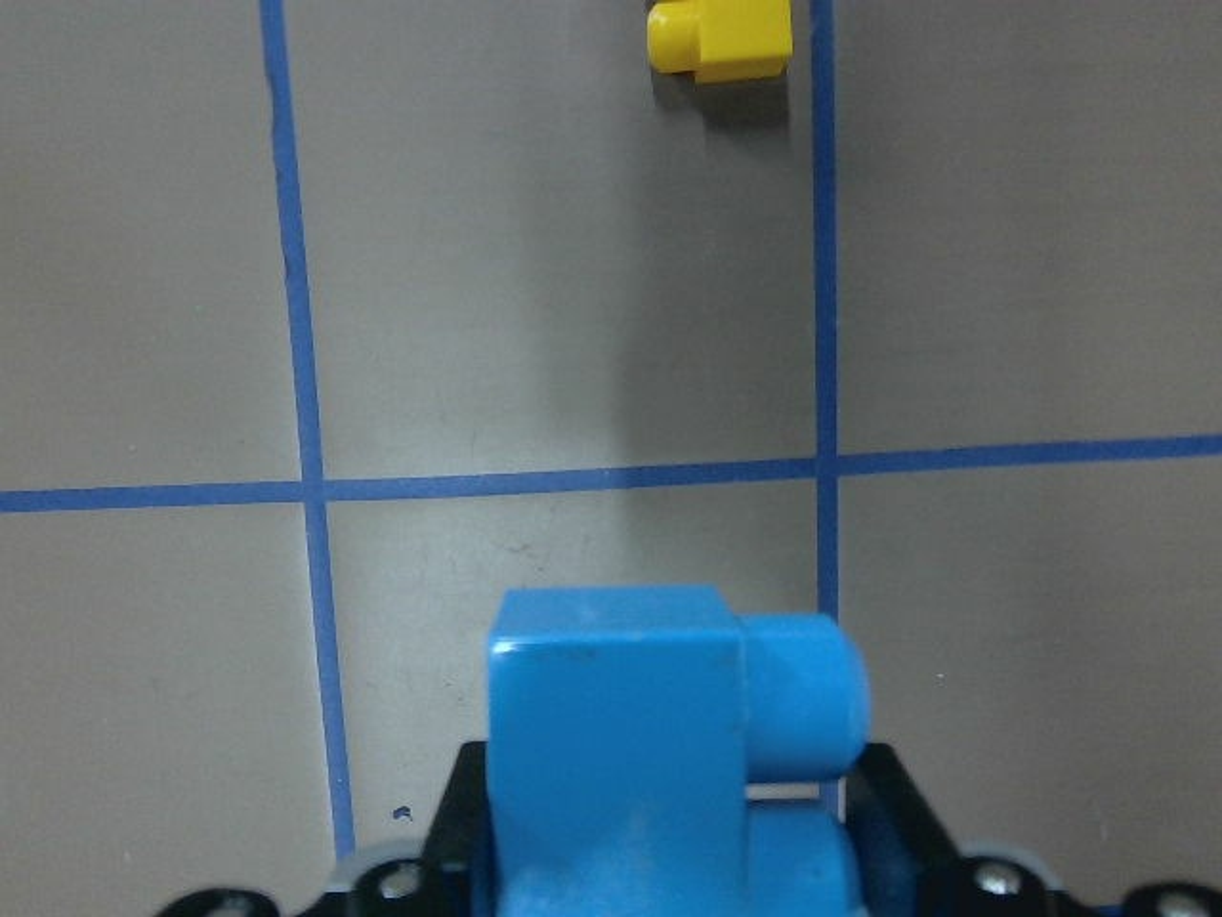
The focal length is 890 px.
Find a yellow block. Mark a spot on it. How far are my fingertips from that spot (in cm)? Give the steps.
Where the fingertips would meet: at (684, 779), depth ~ 16.0 cm
Yellow block: at (715, 39), depth ~ 36.0 cm
Ahead = object depth - fingertip depth = 36.0 - 16.0 = 20.0 cm
Right of the fingertips ~ 2.8 cm
Down from the fingertips ~ -22.9 cm
Total distance = sqrt(ahead**2 + right**2 + down**2) = sqrt(20.0**2 + 2.8**2 + (-22.9)**2) = 30.5 cm
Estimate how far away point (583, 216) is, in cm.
39.9
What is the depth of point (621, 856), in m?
0.13
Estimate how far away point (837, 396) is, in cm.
41.3
